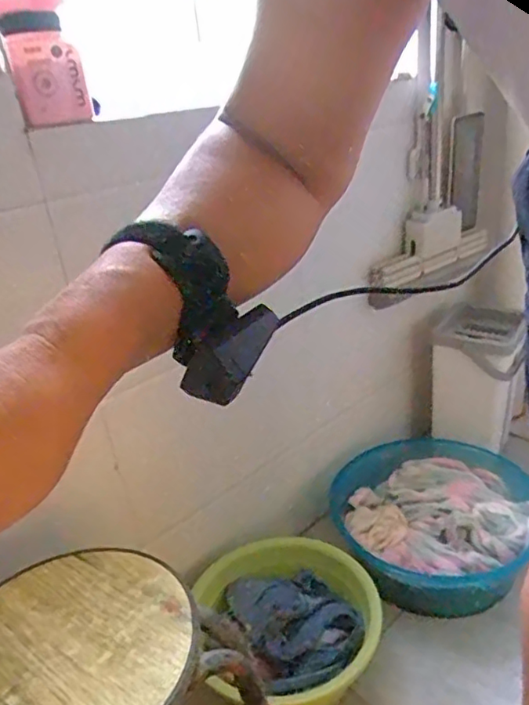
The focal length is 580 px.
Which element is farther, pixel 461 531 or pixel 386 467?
pixel 386 467

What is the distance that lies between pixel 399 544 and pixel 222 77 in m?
0.913

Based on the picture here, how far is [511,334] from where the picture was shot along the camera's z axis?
132.9 cm

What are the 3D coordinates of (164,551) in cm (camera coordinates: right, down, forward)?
(-17.6, 35.3, 101.6)

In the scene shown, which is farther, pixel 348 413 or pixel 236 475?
pixel 348 413

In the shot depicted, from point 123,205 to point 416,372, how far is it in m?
0.814

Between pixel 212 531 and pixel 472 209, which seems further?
pixel 472 209

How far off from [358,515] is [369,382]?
0.971ft

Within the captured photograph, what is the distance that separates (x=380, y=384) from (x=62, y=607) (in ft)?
2.812

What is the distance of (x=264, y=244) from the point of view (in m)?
0.367

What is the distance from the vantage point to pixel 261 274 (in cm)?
36.9

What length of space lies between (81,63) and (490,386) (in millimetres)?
1097

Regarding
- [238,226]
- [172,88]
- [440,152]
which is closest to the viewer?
[238,226]

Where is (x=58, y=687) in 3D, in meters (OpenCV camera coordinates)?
(-0.202, 0.329, 0.564)

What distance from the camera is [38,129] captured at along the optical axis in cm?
69.2

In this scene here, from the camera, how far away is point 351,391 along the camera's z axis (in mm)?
1285

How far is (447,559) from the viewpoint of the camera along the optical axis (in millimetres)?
1048

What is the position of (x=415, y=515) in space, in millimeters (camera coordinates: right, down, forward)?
(310, 333, 1165)

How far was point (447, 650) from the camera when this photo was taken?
101.8cm

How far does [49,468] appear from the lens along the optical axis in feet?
0.799

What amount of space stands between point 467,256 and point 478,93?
36.7 cm

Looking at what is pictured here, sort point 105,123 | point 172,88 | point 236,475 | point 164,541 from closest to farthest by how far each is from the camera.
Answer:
1. point 105,123
2. point 172,88
3. point 164,541
4. point 236,475

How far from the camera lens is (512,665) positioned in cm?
97.3
